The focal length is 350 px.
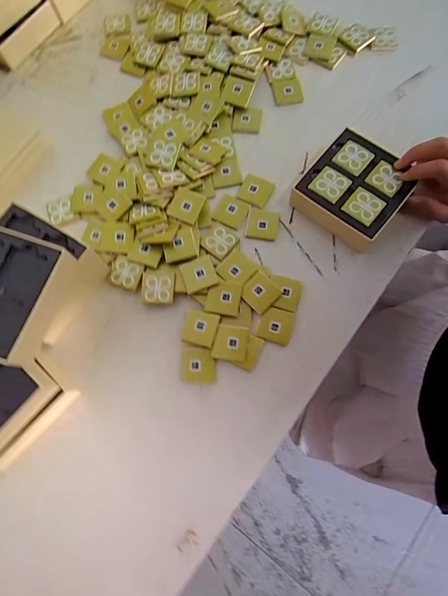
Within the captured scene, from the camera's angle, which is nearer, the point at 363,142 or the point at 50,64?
the point at 363,142

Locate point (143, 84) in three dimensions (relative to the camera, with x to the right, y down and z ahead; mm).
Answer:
(-112, -297, 480)

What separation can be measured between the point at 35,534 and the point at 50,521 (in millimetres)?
19

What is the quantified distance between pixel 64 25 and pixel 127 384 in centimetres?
52.9

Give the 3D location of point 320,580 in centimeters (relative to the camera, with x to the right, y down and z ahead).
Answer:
(25.0, 73.6, 90.1)

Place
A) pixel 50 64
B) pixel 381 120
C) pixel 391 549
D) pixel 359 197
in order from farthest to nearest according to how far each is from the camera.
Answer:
pixel 391 549
pixel 50 64
pixel 381 120
pixel 359 197

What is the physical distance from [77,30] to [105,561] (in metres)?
0.677

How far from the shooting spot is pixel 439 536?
35.80 inches

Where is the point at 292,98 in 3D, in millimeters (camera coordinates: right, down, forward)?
(91, -264, 459)

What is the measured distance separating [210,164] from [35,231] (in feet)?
0.688

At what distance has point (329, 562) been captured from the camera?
91.3 cm

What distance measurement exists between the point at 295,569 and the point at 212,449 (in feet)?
2.720

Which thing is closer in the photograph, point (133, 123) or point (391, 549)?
point (133, 123)

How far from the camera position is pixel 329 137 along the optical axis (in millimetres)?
440

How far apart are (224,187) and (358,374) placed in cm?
32.4

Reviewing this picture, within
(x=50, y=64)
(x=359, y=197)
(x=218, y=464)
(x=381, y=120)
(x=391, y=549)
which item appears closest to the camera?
(x=218, y=464)

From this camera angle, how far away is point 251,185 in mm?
422

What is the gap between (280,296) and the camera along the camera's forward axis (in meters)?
0.381

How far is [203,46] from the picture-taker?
469 millimetres

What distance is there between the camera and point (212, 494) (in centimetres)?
33.4

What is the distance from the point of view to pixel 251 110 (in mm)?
448

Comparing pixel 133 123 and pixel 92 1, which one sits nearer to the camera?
pixel 133 123

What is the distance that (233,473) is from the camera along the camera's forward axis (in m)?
0.336
